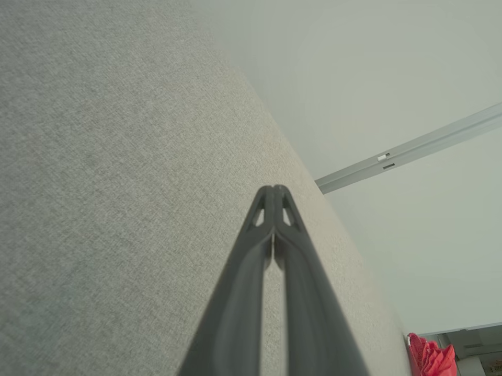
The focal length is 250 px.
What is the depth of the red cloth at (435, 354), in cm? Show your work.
Real size ≈ 9.9 cm
Opposite edges: (411, 354), (454, 354)
Apparent size = 454 − 411 = 43 px
Distance = focal length × real size ÷ apparent size = 250 × 9.9 ÷ 43 = 57.6 cm
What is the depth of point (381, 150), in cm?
76.3
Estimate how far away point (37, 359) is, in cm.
10.6
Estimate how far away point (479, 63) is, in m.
0.58
